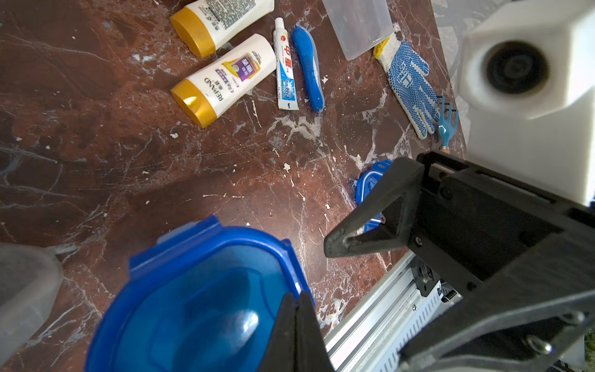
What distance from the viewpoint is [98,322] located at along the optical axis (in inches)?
6.74

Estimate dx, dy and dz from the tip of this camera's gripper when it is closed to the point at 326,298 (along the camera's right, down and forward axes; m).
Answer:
(0.042, 0.095, 0.193)

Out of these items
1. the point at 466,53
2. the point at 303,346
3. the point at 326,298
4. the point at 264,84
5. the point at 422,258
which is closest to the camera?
the point at 303,346

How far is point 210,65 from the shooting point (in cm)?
21.0

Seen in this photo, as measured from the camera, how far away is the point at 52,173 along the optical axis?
0.538ft

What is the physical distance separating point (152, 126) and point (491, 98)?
0.248 meters

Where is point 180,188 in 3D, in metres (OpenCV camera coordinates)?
(-0.115, 0.003, 0.208)

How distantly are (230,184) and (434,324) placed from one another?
0.672ft

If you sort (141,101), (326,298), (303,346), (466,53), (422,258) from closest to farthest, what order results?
1. (303,346)
2. (466,53)
3. (422,258)
4. (141,101)
5. (326,298)

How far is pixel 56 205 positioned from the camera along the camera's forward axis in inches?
6.45

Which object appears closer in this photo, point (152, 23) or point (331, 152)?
point (152, 23)

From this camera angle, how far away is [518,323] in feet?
0.245

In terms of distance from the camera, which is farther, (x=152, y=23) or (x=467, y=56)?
(x=152, y=23)

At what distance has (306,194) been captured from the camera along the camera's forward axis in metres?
0.283

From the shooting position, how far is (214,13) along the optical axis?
21.1 centimetres

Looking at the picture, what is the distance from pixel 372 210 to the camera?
0.417ft

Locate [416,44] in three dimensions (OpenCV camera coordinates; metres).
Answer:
(0.262, -0.287, 0.452)

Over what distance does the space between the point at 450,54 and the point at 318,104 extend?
1.690ft

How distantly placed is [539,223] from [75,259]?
0.296 m

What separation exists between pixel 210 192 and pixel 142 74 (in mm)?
123

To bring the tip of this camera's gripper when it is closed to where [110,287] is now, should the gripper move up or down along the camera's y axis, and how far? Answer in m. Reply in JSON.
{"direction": "down", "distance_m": 0.031}

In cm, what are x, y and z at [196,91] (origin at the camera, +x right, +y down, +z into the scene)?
(-9.4, -8.4, 19.9)

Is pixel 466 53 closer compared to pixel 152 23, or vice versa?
pixel 466 53

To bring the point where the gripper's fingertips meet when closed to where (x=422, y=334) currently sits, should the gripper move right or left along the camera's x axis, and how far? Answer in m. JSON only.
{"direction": "right", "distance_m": 0.047}

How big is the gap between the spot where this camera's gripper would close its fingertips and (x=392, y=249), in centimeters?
9.7

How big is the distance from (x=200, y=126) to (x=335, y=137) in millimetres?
188

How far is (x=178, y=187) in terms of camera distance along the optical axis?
20.7 cm
